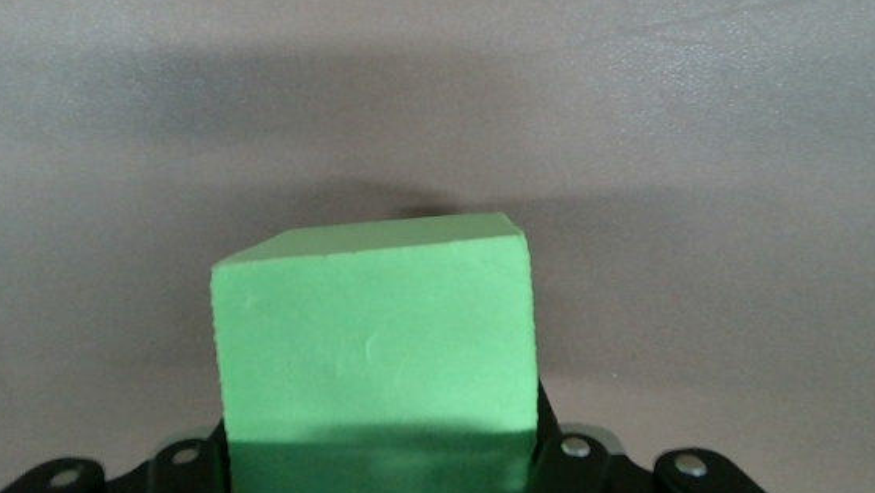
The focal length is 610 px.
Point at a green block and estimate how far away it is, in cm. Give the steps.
Pixel: (376, 342)
Edge pixels: (223, 393), (535, 372)
Size in the image = sqrt((535 - 223)**2 + (393 - 372)**2) = 313 px
Real size ~ 5.7 cm
Depth = focal length * real size / size in the image = 610 * 5.7 / 313 = 11.1 cm
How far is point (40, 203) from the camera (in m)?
0.219
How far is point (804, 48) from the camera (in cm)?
19.3
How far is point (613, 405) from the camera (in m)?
0.215
